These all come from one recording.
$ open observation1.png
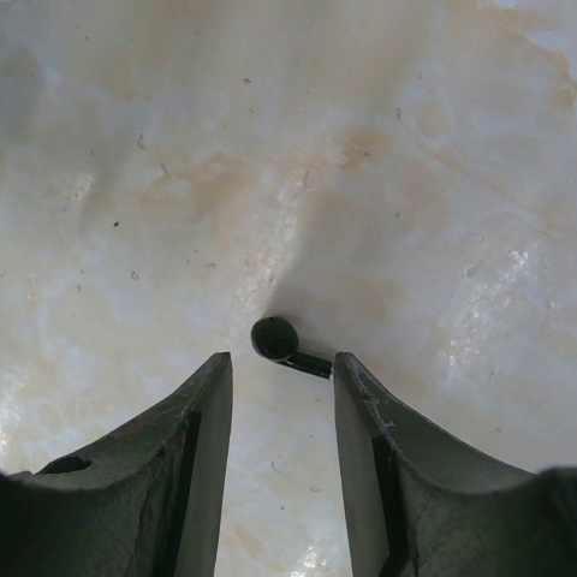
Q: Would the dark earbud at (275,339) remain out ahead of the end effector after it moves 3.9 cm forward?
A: No.
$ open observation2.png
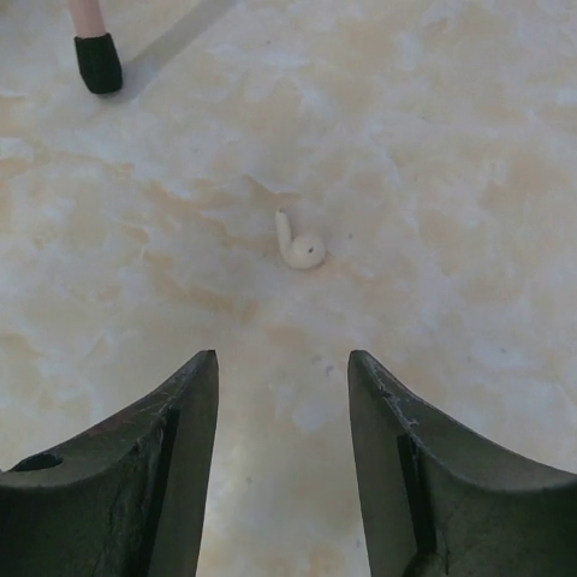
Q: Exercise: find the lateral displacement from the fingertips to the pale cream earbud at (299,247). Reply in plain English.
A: Seen from the wrist camera, the pale cream earbud at (299,247) is offset from the fingertips by 0.5 cm right.
